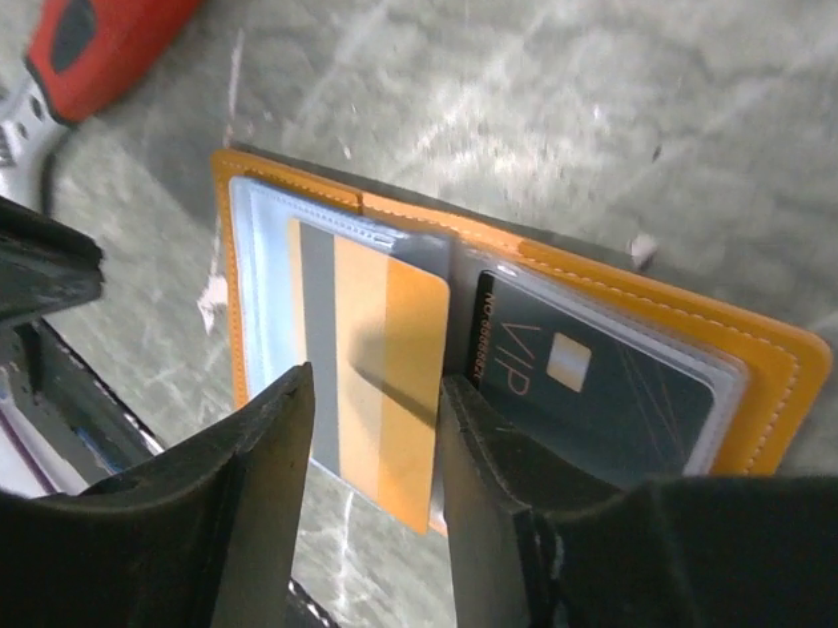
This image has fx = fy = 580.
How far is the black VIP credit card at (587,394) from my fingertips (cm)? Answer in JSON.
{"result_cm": 5}
